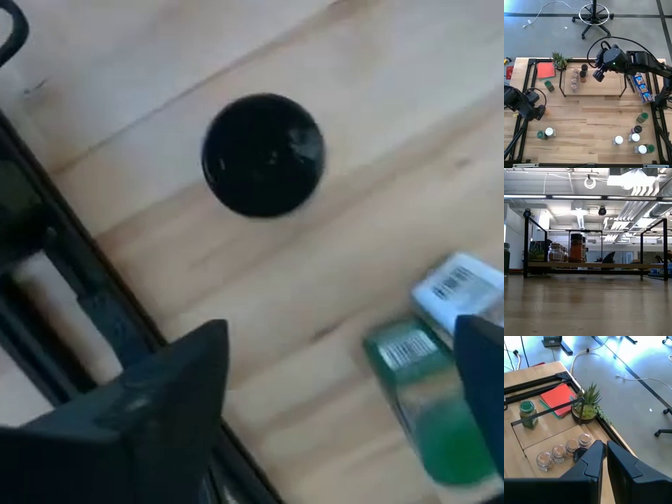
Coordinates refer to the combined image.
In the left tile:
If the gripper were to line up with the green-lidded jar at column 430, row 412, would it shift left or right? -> Confirmed: right.
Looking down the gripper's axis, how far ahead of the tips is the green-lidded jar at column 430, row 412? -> It's 78 mm.
